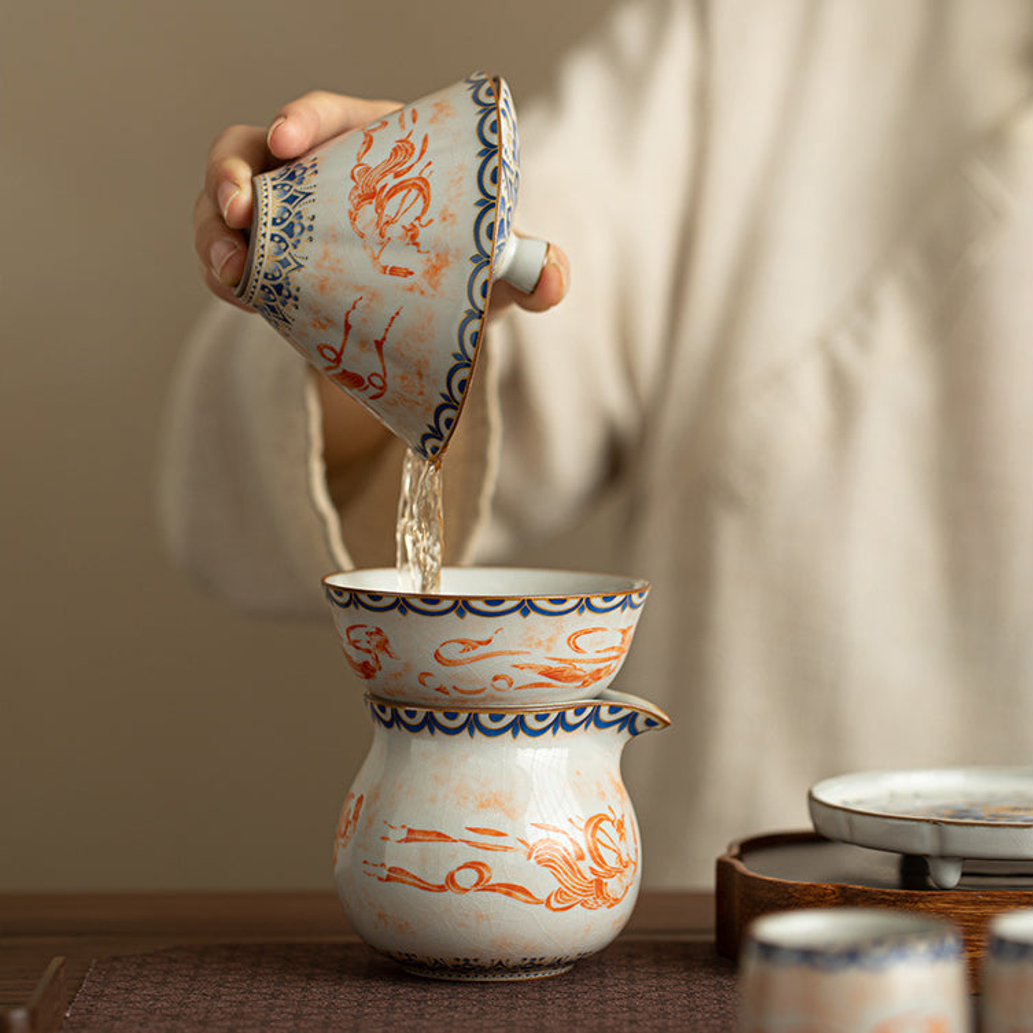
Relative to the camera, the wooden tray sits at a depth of 62.3cm.
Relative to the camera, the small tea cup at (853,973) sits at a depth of 48.1cm.
